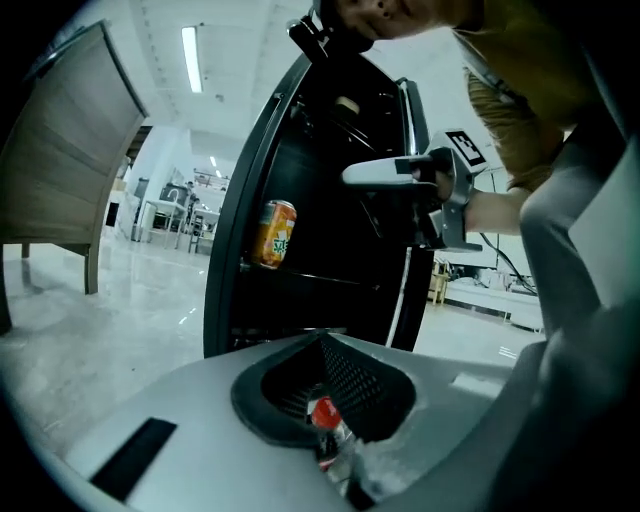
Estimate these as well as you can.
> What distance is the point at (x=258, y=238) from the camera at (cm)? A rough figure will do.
23 cm
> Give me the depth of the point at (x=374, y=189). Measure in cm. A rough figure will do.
15 cm
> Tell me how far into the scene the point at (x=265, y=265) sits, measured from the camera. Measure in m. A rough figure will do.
0.23 m
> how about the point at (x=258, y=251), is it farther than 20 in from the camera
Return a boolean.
False
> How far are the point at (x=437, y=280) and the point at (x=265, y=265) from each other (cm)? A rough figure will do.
236 cm
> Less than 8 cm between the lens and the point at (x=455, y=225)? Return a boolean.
False
